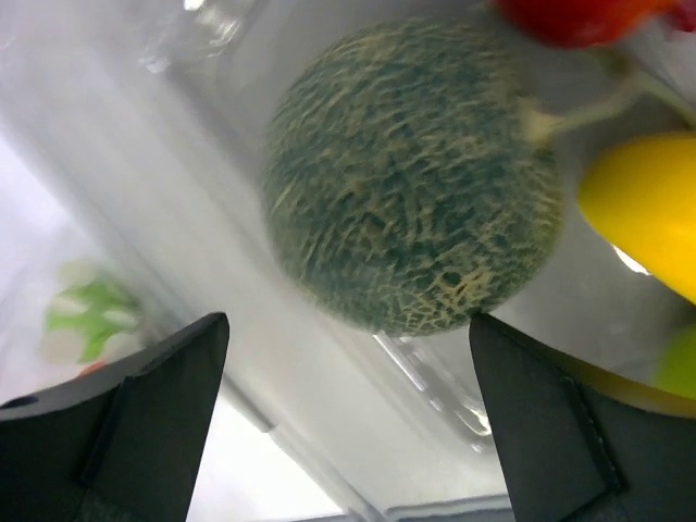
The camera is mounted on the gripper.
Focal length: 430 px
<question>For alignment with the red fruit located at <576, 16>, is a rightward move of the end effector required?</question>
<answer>yes</answer>
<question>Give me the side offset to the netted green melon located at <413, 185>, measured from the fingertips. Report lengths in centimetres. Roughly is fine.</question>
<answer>right: 2 centimetres</answer>
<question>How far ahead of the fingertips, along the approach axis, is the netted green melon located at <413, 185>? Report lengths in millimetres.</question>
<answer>14 millimetres</answer>
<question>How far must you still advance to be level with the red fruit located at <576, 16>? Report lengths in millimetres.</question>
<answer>84 millimetres</answer>
